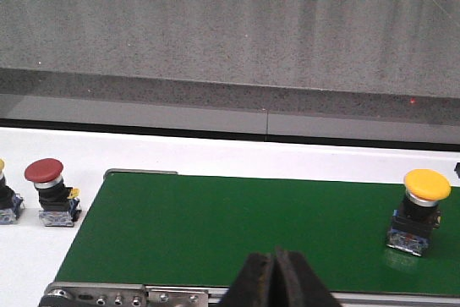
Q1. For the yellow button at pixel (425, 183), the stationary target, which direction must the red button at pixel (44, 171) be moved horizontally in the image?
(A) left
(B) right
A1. B

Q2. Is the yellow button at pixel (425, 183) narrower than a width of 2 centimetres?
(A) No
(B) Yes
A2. A

